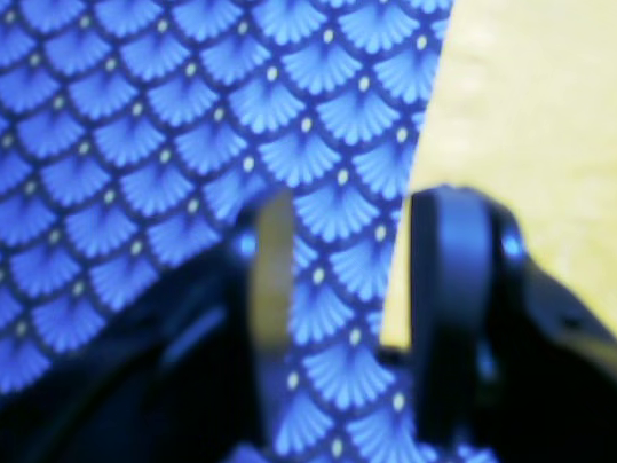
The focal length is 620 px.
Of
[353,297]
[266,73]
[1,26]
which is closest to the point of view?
[353,297]

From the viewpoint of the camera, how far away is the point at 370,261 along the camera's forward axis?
228 millimetres

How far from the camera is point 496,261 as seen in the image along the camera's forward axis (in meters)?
0.093

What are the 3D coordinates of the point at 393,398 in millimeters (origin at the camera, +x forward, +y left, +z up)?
(211, -30, -58)

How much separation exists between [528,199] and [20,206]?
209 millimetres

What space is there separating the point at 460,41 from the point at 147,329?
19.5 centimetres

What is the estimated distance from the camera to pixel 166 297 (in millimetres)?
93

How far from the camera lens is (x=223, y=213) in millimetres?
249

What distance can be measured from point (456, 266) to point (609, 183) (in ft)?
0.478

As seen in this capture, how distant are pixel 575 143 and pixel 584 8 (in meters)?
0.055

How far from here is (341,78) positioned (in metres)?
0.252

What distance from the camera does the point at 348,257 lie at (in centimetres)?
23.0

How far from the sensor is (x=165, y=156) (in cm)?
26.5

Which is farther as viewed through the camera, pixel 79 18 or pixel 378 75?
pixel 79 18

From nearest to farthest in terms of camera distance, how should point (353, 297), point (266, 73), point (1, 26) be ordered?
1. point (353, 297)
2. point (266, 73)
3. point (1, 26)

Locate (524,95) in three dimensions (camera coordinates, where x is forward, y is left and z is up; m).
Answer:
(0.228, -0.081, 0.050)

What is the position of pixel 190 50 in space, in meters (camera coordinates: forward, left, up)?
(0.277, 0.050, 0.077)

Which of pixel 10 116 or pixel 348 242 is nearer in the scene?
pixel 348 242

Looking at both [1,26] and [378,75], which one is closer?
[378,75]

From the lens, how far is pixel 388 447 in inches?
8.12

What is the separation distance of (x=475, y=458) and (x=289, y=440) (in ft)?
0.212

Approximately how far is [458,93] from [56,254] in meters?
0.175

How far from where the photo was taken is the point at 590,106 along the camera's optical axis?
0.720 ft
